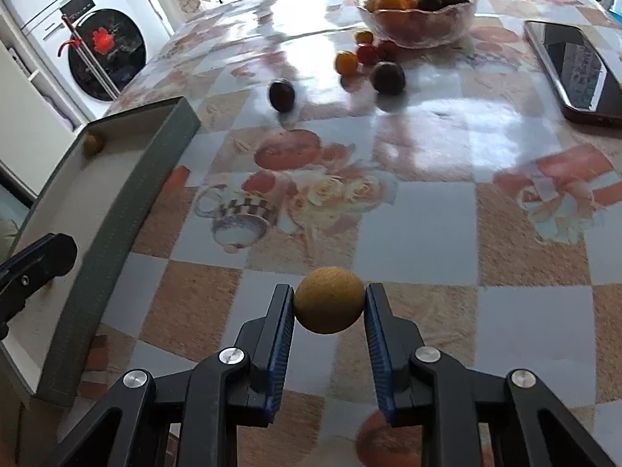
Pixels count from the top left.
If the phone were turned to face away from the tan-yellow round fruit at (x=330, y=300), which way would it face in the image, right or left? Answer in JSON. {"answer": "right"}
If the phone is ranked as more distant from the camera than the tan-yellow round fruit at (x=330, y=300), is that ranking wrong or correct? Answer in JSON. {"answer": "correct"}
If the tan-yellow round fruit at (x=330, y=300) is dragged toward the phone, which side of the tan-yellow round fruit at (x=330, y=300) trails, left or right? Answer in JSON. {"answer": "left"}
